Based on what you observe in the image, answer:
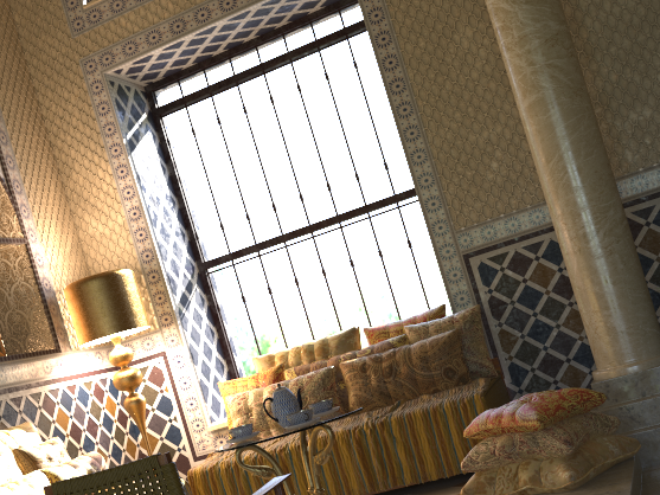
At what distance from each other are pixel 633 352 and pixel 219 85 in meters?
5.53

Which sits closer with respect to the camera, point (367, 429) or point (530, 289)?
point (367, 429)

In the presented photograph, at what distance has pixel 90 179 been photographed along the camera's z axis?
37.3ft

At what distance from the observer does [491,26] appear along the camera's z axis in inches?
401

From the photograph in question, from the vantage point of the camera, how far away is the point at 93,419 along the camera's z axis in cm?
1043

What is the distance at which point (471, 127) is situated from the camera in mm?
10210

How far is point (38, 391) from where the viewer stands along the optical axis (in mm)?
9680

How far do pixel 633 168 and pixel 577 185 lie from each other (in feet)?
3.38

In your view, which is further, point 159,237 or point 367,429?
point 159,237

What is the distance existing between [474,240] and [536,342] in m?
1.12

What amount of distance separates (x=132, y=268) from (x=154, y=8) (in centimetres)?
271

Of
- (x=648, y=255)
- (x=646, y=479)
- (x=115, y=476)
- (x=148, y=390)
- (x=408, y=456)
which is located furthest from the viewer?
(x=148, y=390)

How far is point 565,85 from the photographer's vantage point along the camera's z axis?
9106mm

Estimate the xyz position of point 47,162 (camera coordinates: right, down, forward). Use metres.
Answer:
(-3.05, -0.92, 11.30)

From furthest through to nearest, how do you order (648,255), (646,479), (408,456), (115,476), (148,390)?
(148,390) > (648,255) > (408,456) > (646,479) > (115,476)

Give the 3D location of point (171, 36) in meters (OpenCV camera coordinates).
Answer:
(-1.66, -2.18, 11.10)

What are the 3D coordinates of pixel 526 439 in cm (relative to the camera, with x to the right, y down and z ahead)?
(142, 139, 765)

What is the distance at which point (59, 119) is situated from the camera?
11.5 metres

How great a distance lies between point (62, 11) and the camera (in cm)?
1147

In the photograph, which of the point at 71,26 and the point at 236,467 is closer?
the point at 236,467

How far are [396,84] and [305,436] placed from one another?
13.7ft

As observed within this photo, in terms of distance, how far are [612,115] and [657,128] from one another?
40 centimetres

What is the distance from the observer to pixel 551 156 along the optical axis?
29.9ft
